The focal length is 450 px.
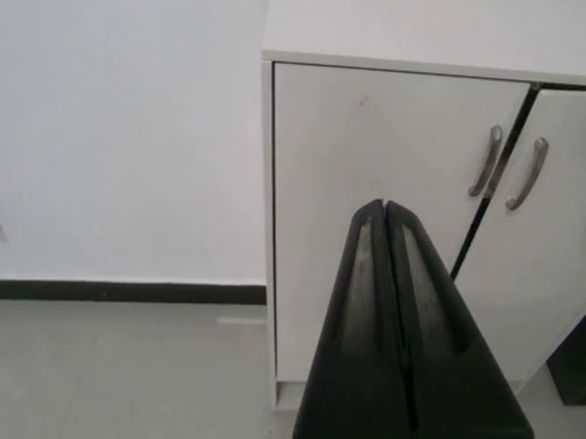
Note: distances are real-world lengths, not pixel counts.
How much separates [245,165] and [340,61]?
0.450 m

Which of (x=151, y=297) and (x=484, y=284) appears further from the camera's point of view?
(x=151, y=297)

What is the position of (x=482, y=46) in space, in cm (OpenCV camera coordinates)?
(18.1, -16.6, 41.8)

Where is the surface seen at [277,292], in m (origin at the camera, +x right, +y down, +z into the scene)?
(-0.019, 0.097, 0.604)

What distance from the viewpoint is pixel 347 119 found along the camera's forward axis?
0.423 metres

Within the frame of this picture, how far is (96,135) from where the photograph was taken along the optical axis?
31.10 inches

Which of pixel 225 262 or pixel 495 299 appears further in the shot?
pixel 225 262

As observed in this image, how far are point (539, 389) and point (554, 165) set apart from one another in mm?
703

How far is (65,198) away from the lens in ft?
2.917

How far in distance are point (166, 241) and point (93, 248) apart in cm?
15.5

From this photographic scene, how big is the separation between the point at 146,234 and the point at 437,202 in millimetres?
638

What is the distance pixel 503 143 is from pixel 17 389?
1.000 metres

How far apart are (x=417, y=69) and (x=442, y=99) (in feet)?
0.132

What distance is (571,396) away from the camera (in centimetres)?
87.6

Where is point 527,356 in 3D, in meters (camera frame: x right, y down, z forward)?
(0.416, 0.244, 0.756)

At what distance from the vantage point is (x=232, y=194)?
2.828ft

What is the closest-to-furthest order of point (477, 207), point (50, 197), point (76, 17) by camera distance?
point (477, 207) < point (76, 17) < point (50, 197)

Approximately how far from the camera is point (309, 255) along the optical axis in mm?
555

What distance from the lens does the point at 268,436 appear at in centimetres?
88.1

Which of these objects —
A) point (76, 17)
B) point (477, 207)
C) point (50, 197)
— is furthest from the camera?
point (50, 197)

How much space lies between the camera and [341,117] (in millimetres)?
422

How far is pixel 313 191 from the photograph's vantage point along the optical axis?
19.01 inches

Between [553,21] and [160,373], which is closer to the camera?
[553,21]
